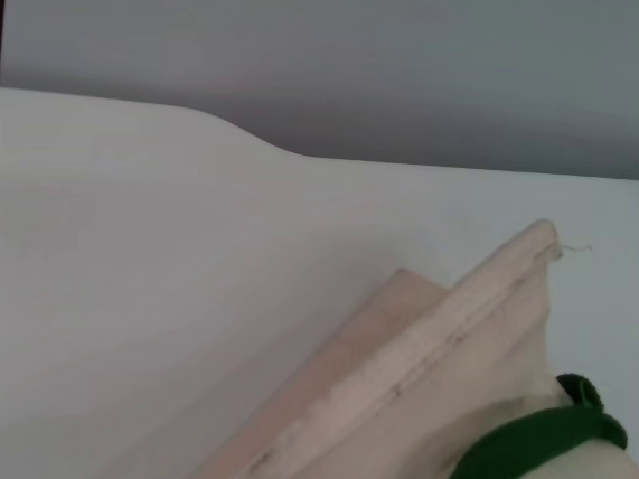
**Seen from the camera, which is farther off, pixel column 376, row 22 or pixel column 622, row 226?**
pixel column 622, row 226

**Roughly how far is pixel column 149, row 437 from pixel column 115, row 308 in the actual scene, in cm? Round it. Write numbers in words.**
five centimetres

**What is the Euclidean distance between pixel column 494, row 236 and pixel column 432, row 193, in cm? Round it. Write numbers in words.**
four centimetres

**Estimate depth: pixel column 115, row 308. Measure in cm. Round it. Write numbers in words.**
twenty-six centimetres

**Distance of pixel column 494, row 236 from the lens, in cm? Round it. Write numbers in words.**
thirty-eight centimetres

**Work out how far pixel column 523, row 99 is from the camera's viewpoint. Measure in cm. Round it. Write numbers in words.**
forty-one centimetres

